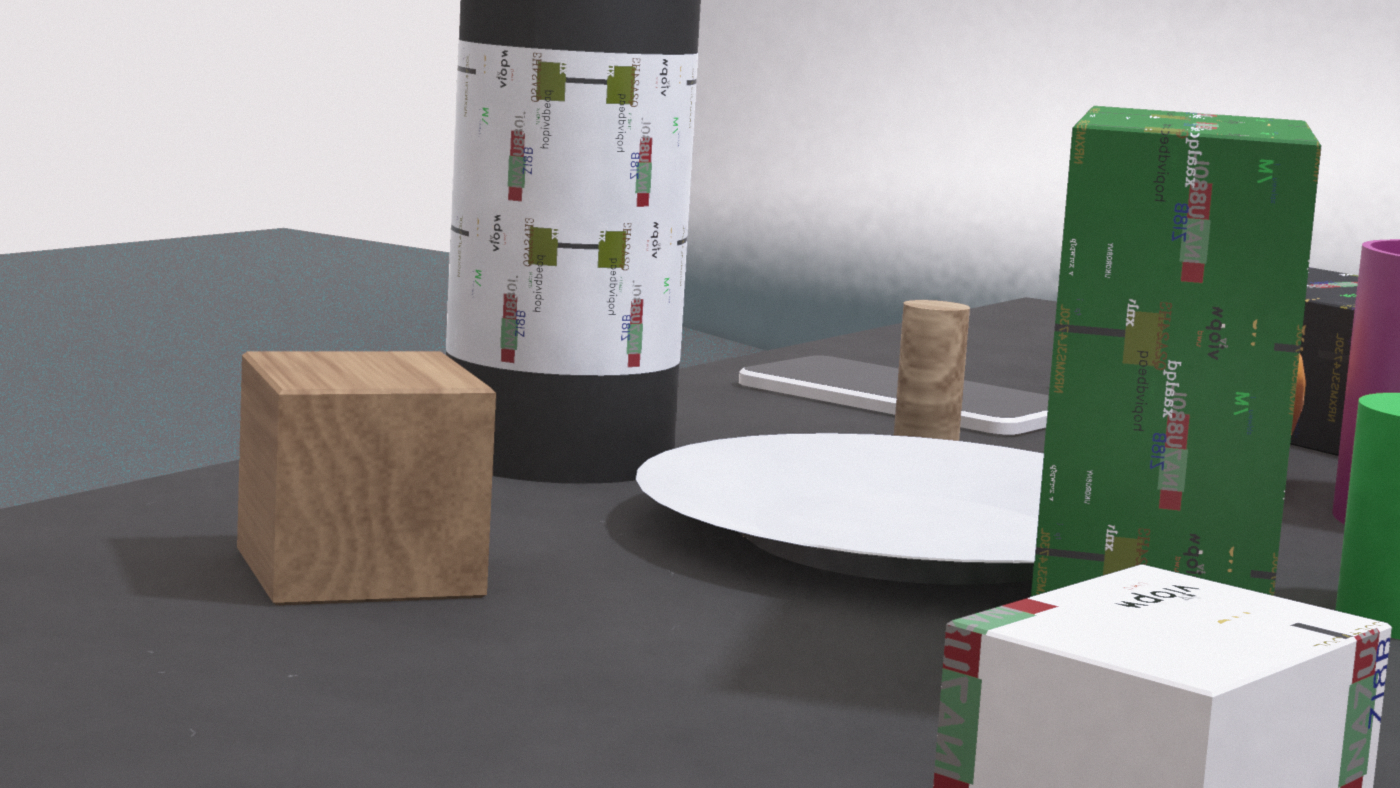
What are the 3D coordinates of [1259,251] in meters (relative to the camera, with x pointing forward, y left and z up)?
(0.604, -0.140, 0.036)

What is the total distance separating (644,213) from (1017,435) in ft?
0.743

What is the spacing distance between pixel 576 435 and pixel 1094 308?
294 millimetres

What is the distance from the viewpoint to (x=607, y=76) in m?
0.845

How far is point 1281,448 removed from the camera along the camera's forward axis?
61.1 cm

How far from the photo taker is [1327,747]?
520 millimetres

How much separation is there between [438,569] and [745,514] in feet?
0.473

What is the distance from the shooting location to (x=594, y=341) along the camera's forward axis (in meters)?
0.863

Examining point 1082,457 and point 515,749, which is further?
point 1082,457

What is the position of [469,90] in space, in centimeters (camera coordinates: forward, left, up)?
(86.5, 8.3, 10.9)

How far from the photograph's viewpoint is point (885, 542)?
0.794 meters

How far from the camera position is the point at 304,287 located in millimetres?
5888

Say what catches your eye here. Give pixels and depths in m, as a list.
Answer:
- plate (864, 502): 0.851 m
- block (364, 476): 0.693 m

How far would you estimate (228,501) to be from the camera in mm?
813

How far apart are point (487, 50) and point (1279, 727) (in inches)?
17.62

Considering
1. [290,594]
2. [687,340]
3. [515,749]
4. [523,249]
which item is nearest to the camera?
[515,749]

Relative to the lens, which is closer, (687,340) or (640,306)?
(640,306)

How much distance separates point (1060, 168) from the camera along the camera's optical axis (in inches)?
179.48
